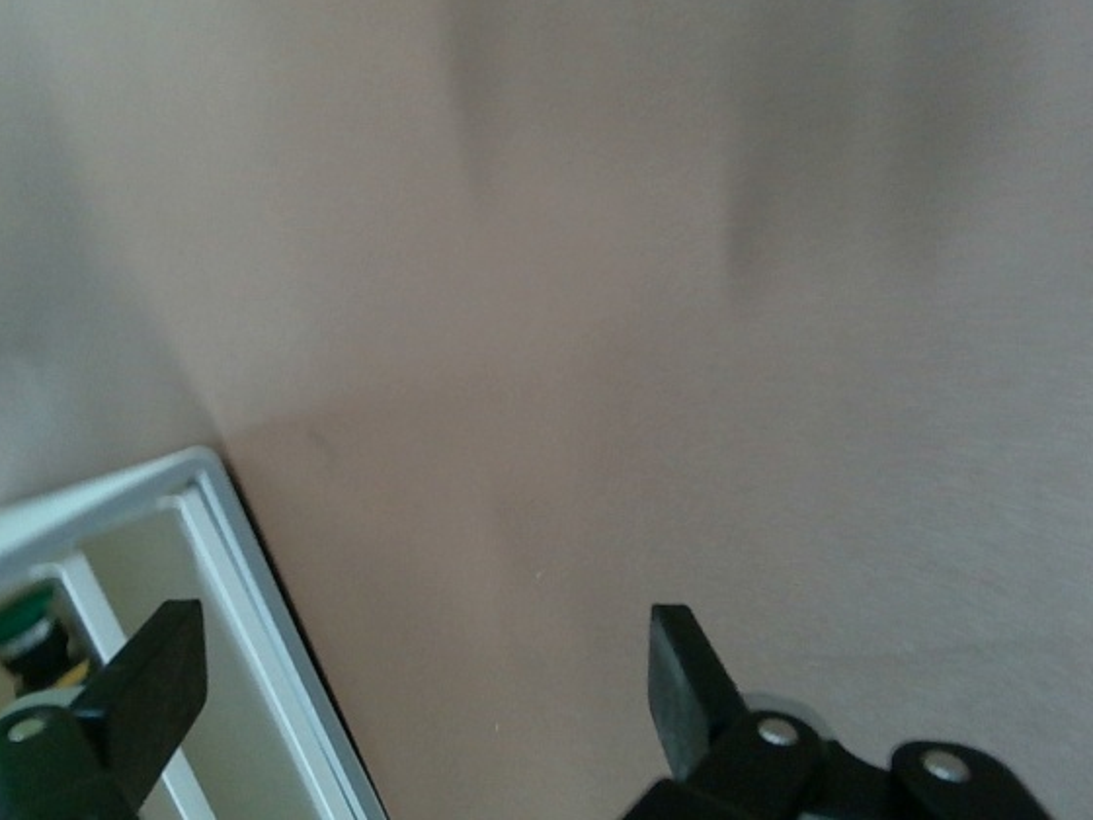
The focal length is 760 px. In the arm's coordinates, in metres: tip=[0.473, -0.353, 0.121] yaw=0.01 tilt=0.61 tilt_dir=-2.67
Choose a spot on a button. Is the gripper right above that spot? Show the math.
Button: at (18, 627)
Spot straight below the gripper: (636, 430)
Offset right in the image ≈ -0.258 m
Offset up in the image ≈ -0.119 m
Image right, in the arm's axes = (cos(yaw), sin(yaw)) = (cos(0.01), sin(0.01)) = (1.000, 0.010)
Image up, in the arm's axes = (-sin(yaw), cos(yaw)) = (-0.010, 1.000)
Move = offset right * image right + offset up * image up = -0.258 * (1.000, 0.010) + (-0.119) * (-0.010, 1.000) = (-0.257, -0.122) m
Target = tip + move = (0.473, -0.353) + (-0.257, -0.122) = (0.216, -0.475) m
Distance to move = sqrt((-0.257)^2 + (-0.122)^2) = 0.284 m
Lined up (within 0.02 m)? 0.284 >= 0.02, so no
